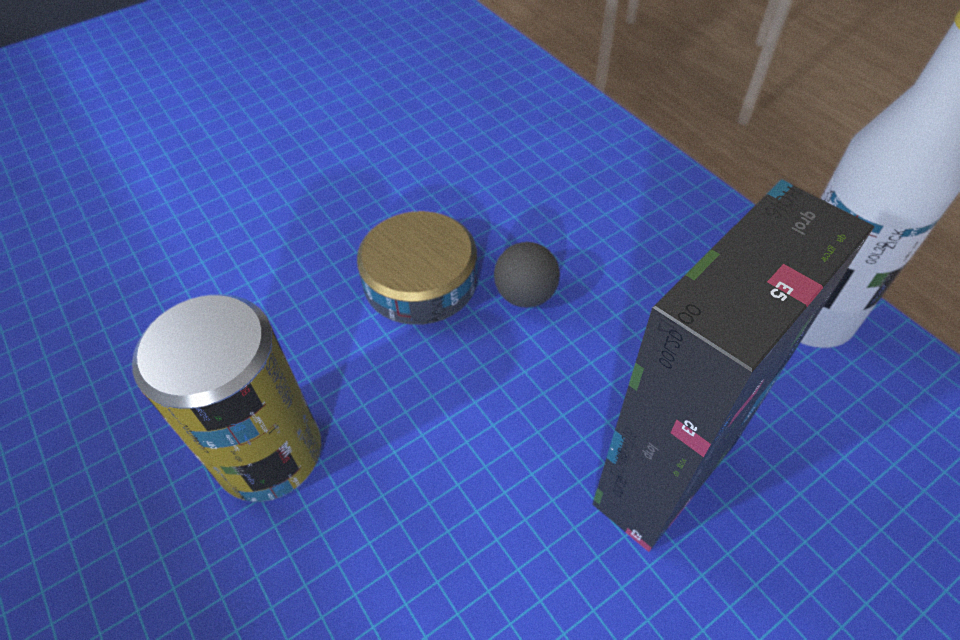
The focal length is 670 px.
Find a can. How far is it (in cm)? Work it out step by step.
Position in the image: (418, 267)
Edge pixels: (358, 268), (477, 268)
Span in pixels = 477 - 358 = 119 px
Real span ≈ 8.2 cm
Depth = focal length · real span / span in pixels = 670 · 8.2 / 119 = 46.2 cm
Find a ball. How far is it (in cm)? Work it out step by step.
Position in the image: (526, 274)
Edge pixels: (494, 275), (559, 275)
Span in pixels = 559 - 494 = 65 px
Real span ≈ 4.4 cm
Depth = focal length · real span / span in pixels = 670 · 4.4 / 65 = 45.4 cm
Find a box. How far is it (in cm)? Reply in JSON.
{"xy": [720, 353], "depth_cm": 23.0}
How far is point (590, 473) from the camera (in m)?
0.407
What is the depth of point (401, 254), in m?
0.469
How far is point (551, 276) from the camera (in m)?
0.454
